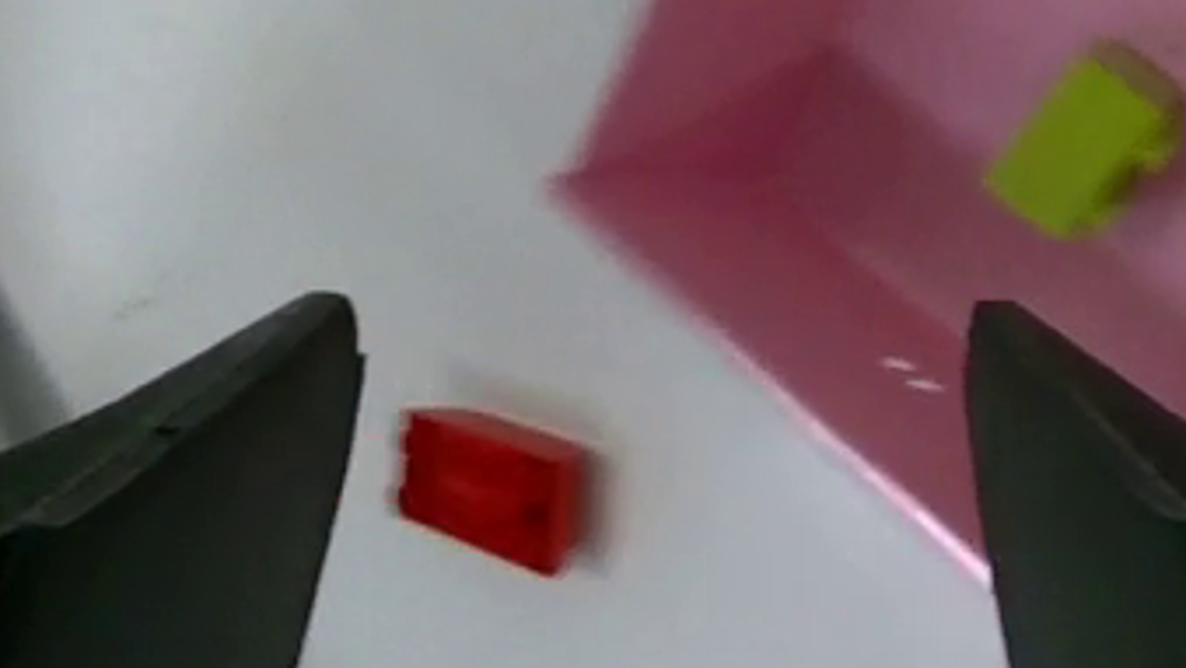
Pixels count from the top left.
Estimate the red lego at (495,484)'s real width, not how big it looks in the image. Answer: around 3.4 centimetres
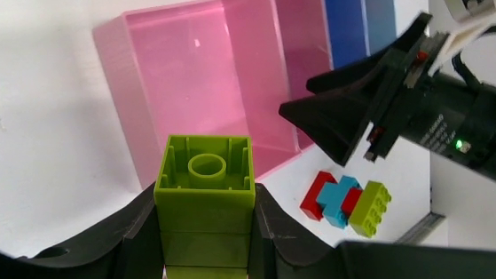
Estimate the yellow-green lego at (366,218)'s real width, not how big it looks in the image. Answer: around 3.5 centimetres
